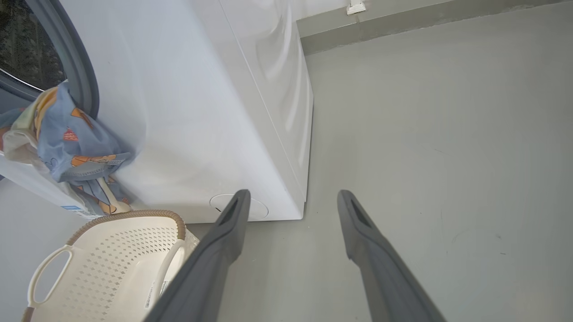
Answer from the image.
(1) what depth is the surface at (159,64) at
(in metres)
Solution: ~0.19 m.
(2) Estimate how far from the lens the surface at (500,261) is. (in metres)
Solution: ~0.29 m.
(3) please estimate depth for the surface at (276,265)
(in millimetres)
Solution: ~388 mm.
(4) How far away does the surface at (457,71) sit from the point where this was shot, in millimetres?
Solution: ~543 mm.
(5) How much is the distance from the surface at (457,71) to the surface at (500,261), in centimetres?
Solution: ~46 cm.
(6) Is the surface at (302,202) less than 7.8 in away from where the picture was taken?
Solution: No.
